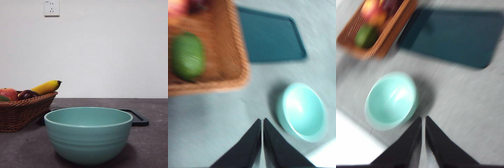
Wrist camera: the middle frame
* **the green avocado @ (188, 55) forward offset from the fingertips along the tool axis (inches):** 5.6
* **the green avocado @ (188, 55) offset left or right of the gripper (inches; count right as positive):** -4.5
